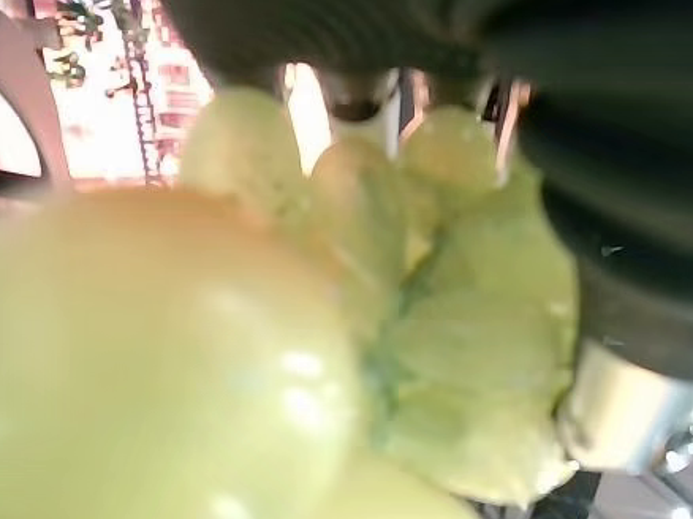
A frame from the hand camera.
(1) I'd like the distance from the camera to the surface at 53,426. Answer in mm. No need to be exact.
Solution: 66 millimetres
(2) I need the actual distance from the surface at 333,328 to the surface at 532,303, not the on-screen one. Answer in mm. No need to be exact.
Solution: 33 millimetres
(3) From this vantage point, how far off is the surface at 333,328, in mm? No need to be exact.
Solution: 70 millimetres
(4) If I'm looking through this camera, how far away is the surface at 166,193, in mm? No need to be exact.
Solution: 76 millimetres
